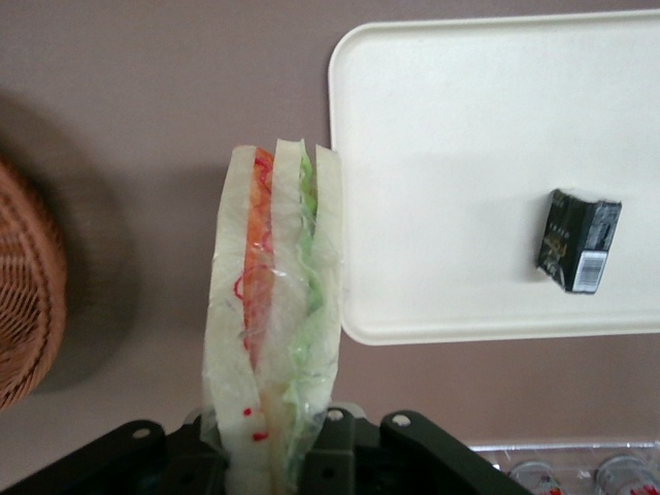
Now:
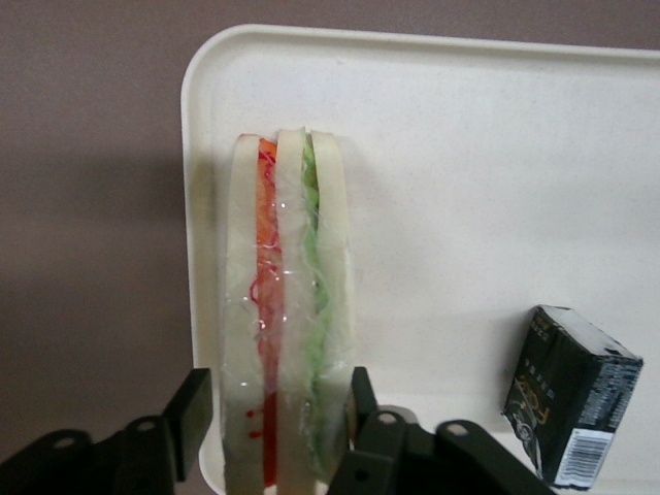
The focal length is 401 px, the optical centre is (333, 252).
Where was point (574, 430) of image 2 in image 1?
[582, 253]
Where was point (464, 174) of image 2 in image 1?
[502, 105]
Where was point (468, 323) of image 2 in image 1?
[510, 205]
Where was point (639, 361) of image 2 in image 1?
[619, 204]
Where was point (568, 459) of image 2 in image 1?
[580, 273]
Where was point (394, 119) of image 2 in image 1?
[456, 73]
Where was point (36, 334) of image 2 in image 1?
hidden
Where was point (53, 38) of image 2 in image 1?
[244, 45]
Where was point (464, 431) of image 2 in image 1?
on the gripper
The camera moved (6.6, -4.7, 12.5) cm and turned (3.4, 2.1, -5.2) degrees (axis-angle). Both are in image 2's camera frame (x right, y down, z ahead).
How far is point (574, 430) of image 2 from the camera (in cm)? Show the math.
In image 1: (582, 253)
Lens distortion: small
Corrected for the turn = (582, 253) rotated by (-3.4, -2.1, 5.2) degrees = (561, 298)
Parallax in y = 298 − 430 = -132 px
Pixels from centre = 298 − 252 = 46 px
Depth = (focal length × move down − pixels from centre × move ahead) ÷ parallax = (401 × (-4.7) − 46 × 12.5) ÷ (-132) = (-1884.7 − 575) ÷ (-132) = -2459.7 ÷ (-132) = 18.6 cm
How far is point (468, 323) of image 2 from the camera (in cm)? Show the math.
In image 1: (510, 205)
Lens distortion: small
Corrected for the turn = (510, 205) rotated by (-3.4, -2.1, 5.2) degrees = (494, 245)
Parallax in y = 245 − 323 = -78 px
Pixels from centre = 245 − 252 = -7 px
Depth = (focal length × move down − pixels from centre × move ahead) ÷ parallax = (401 × (-4.7) − (-7) × 12.5) ÷ (-78) = (-1884.7 − (-87.5)) ÷ (-78) = -1797.2 ÷ (-78) = 23.0 cm
